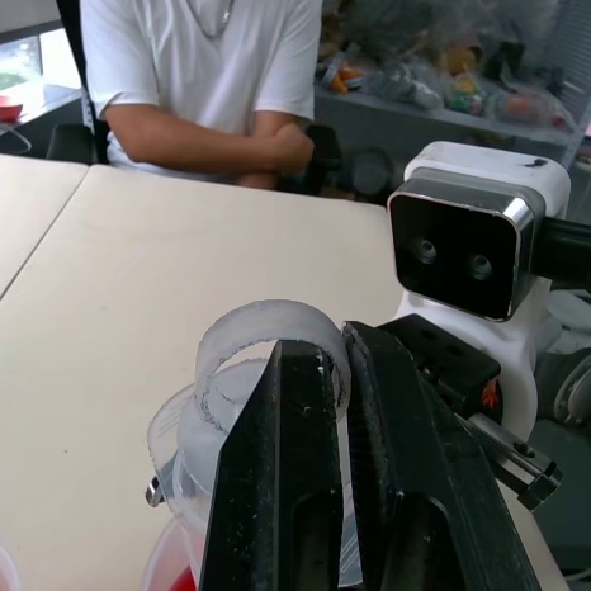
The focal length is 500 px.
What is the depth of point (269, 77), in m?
0.873
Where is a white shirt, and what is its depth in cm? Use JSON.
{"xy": [206, 71], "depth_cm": 85.3}
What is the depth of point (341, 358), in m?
0.087
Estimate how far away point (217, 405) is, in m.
0.102
